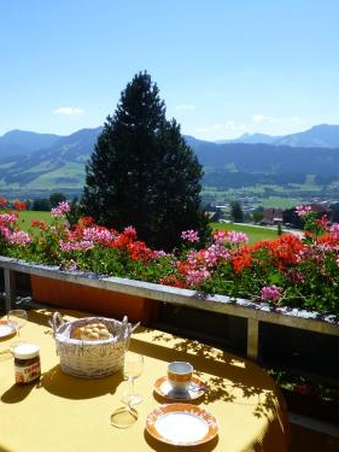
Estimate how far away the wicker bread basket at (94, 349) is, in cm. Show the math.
Edges: (50, 324), (138, 324)
True span ≈ 32.8 cm
Span in the image = 138 − 50 = 88 px
Focal length ≈ 410 px
Depth = focal length × true span / span in the image = 410 × 32.8 / 88 = 152.8 cm
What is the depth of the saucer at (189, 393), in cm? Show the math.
Edges: (153, 389), (206, 388)
True span ≈ 18.6 cm
Span in the image = √((206 − 153)² + (389 − 388)²) = 53 px
Depth = focal length × true span / span in the image = 410 × 18.6 / 53 = 143.9 cm
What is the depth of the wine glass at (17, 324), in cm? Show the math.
Edges: (18, 309), (18, 335)
True span ≈ 14.1 cm
Span in the image = 335 − 309 = 26 px
Depth = focal length × true span / span in the image = 410 × 14.1 / 26 = 222.3 cm
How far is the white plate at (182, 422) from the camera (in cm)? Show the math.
Edges: (145, 425), (217, 425)
True span ≈ 21.3 cm
Span in the image = 217 − 145 = 72 px
Depth = focal length × true span / span in the image = 410 × 21.3 / 72 = 121.3 cm
